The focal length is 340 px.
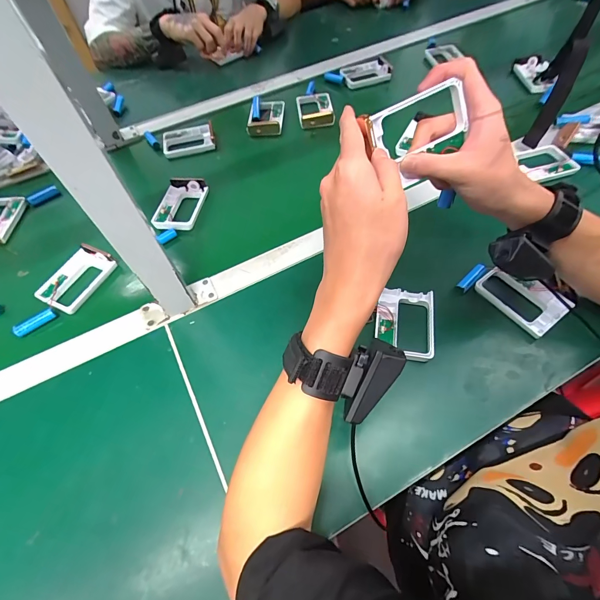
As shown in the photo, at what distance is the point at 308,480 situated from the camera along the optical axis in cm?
25.0

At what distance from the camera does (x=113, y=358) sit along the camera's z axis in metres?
0.42

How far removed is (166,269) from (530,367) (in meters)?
0.43

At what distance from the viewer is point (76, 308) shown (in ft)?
1.54

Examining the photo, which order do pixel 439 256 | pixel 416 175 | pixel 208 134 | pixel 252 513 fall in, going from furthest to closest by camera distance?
1. pixel 208 134
2. pixel 439 256
3. pixel 416 175
4. pixel 252 513

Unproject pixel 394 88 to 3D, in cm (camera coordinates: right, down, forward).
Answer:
(22.4, -50.3, 80.3)

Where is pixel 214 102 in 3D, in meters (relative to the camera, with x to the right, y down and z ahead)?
(-0.186, -0.432, 0.737)

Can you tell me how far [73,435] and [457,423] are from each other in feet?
1.40

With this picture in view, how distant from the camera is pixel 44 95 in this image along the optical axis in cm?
21.7

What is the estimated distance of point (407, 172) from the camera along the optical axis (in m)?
0.30

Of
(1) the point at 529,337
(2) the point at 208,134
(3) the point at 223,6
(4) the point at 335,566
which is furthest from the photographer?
(3) the point at 223,6

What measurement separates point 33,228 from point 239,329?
0.43m

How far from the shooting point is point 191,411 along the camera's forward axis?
0.38 metres

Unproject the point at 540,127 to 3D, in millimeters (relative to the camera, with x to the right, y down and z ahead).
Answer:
(371, -266, 521)

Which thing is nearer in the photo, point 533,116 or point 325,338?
point 325,338

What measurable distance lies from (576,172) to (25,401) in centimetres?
82.8

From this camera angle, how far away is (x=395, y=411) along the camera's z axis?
0.38m

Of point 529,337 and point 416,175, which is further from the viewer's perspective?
point 529,337

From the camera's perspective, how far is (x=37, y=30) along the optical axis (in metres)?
0.53

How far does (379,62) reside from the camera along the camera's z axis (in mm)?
776

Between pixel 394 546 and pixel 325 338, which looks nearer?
pixel 325 338

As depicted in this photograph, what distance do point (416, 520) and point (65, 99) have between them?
53.3 cm

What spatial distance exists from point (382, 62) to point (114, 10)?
70.2 centimetres
